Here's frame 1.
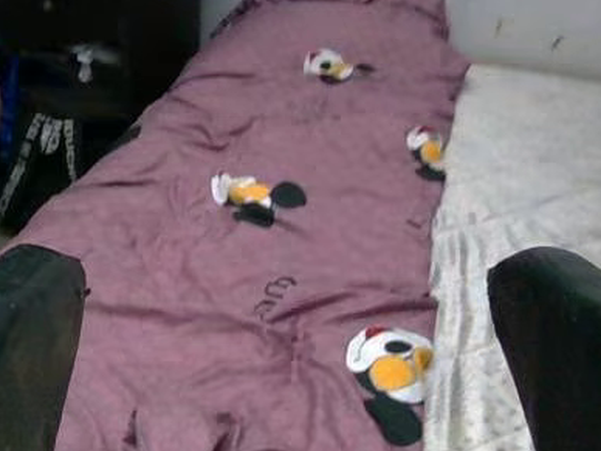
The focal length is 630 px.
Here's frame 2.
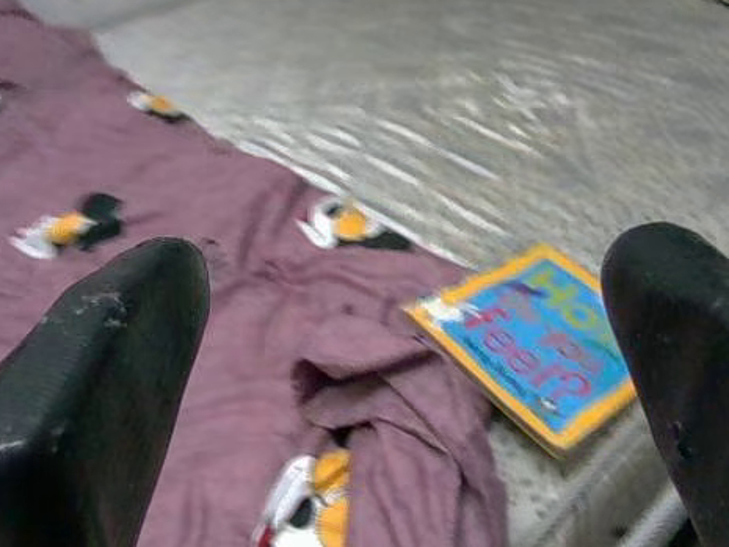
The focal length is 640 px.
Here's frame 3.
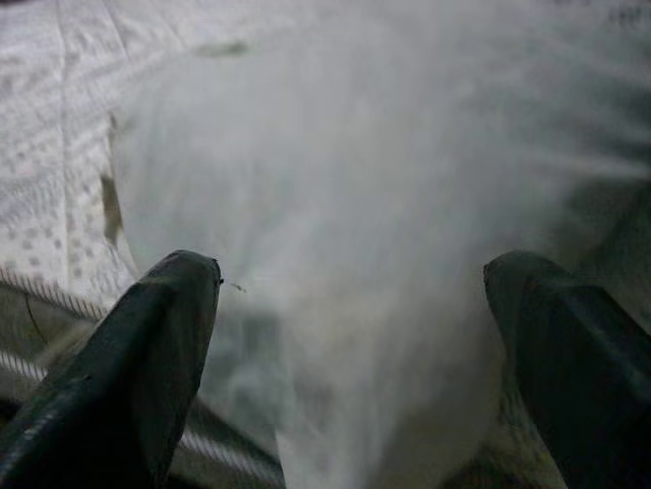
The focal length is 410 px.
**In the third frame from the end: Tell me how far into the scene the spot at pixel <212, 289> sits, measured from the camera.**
0.658 metres, roughly.

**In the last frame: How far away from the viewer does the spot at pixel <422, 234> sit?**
0.161 metres.

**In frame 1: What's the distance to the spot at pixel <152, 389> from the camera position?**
0.535 metres, roughly.

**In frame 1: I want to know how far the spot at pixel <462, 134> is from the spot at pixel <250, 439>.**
0.754 metres

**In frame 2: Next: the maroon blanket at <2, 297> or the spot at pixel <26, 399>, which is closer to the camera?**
The spot at pixel <26, 399> sits closer.

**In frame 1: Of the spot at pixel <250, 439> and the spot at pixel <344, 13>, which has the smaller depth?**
The spot at pixel <250, 439>, by the look of it.

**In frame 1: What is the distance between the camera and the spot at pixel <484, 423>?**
The camera is 0.578 metres from the spot at pixel <484, 423>.

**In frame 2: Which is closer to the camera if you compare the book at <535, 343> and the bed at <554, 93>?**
The book is closer to the camera.

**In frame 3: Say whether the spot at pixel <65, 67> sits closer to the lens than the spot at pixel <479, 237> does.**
No

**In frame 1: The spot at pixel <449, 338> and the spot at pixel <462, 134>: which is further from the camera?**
The spot at pixel <462, 134> is further away.

